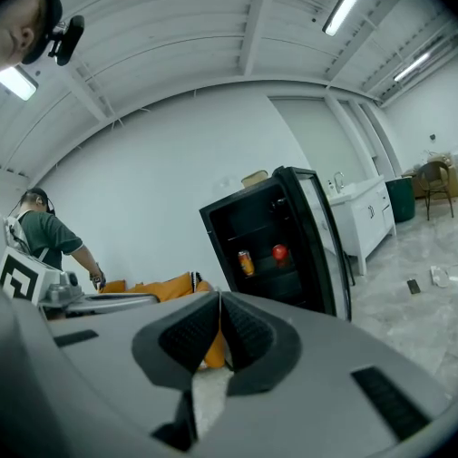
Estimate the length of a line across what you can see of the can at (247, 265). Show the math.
Real size ≈ 13.2 cm
Edges: (241, 250), (251, 275)
Size in the image = √((251 − 241)² + (275 − 250)²) = 27 px
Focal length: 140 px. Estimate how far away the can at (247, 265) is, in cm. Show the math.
Distance = focal length × real size / size in the image = 140 × 13.2 / 27 = 68.4 cm
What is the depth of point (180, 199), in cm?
128.4
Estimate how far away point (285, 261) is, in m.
0.630
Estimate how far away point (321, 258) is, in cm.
40.2
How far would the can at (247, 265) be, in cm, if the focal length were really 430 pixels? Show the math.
Distance = focal length × real size / size in the image = 430 × 13.2 / 27 = 210.2 cm
